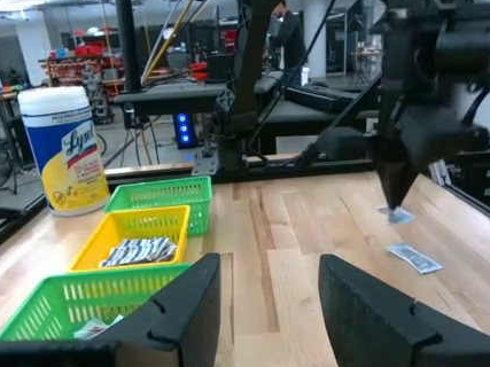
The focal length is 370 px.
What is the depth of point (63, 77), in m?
4.112
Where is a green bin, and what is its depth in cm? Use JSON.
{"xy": [186, 190], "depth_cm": 65.9}
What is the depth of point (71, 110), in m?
0.655
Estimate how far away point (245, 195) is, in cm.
74.1
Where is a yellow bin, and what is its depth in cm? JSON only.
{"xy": [154, 223], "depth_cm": 56.3}
